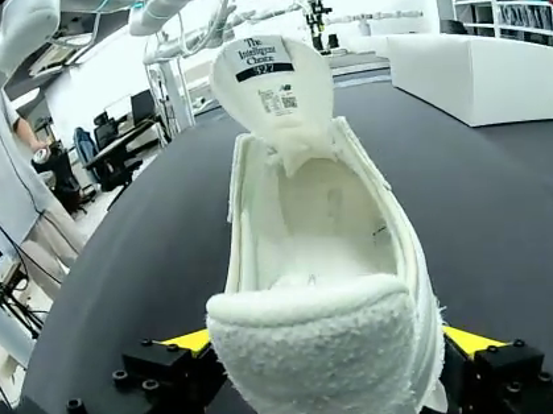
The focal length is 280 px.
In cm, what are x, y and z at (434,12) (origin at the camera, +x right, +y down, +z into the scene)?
(230.3, -327.4, 312.6)

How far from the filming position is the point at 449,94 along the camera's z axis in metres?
0.369

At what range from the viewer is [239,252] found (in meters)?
0.125

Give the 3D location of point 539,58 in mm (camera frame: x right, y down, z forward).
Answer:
(389, -257, 239)

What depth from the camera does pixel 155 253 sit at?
30.3 cm

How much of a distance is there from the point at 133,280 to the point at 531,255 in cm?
37.8

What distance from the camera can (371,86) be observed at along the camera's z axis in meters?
0.683

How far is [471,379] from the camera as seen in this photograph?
0.053 metres

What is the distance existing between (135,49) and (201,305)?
5.329 meters

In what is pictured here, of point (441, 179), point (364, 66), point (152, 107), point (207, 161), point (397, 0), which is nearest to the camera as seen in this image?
point (441, 179)

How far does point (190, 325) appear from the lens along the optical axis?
0.199 m

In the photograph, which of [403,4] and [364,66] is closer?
[364,66]

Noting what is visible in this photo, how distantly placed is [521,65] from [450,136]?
18.6 centimetres

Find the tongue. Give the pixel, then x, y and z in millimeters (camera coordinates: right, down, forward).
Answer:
(268, 77), at (-8, -77, 153)

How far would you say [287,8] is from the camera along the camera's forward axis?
1.859 metres

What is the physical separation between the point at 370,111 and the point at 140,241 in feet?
1.487

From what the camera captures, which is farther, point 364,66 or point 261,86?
point 364,66

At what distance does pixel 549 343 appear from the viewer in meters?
0.086
